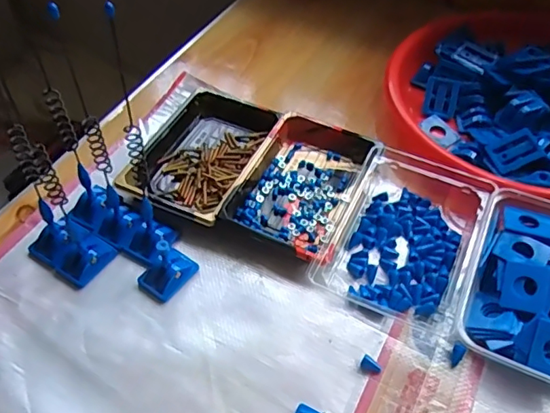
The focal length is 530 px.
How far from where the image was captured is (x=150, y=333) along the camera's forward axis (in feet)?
1.402

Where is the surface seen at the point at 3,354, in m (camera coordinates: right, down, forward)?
(-0.209, 0.114, 0.411)

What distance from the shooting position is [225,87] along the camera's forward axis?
642mm

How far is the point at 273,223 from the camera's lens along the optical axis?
497 millimetres

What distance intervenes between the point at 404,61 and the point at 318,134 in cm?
14.9

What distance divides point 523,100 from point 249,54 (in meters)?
0.327

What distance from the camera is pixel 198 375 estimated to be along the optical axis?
0.405 metres

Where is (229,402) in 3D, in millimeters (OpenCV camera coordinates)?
(-33, 144, 393)

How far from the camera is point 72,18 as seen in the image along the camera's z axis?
48.35 inches

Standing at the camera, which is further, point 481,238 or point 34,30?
point 34,30

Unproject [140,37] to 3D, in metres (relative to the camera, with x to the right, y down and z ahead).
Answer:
(-0.324, -0.410, 1.294)

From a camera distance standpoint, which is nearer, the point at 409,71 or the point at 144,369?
the point at 144,369

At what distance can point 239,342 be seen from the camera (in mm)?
423

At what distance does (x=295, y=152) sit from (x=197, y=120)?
11.7 cm

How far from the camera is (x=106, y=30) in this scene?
129.2cm

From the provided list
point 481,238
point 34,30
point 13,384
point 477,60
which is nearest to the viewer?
point 13,384

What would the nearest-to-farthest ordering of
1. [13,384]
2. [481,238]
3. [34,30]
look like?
[13,384], [481,238], [34,30]

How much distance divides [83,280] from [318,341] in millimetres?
208

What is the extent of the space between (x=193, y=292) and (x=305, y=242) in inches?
4.36

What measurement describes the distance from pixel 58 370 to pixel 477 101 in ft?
1.611

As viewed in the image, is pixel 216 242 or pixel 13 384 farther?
pixel 216 242

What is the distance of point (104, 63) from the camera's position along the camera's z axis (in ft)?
4.379

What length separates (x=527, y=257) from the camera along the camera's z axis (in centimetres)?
43.9
